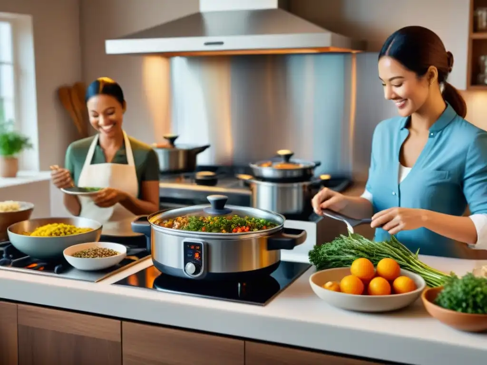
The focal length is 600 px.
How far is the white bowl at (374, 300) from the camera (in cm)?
144.1
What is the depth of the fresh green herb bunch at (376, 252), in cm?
169.0
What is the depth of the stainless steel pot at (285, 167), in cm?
326.0
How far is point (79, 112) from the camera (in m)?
4.461
